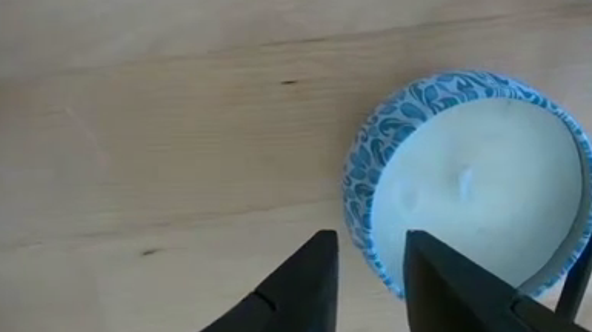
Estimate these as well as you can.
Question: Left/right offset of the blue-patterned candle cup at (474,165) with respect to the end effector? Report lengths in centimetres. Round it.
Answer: 3 centimetres to the right.

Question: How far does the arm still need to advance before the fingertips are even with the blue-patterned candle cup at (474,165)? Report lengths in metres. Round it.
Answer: 0.02 metres.

